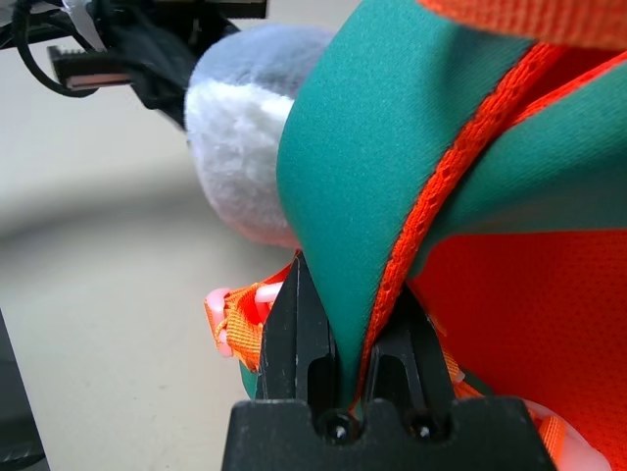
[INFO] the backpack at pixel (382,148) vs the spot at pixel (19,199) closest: The backpack at pixel (382,148)
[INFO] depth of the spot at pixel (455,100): 6 cm
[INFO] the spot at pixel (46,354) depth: 26 cm
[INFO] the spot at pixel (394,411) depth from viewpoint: 6 cm
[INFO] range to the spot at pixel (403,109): 7 cm
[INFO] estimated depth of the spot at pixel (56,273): 31 cm
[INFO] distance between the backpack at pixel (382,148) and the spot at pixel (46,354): 28 cm
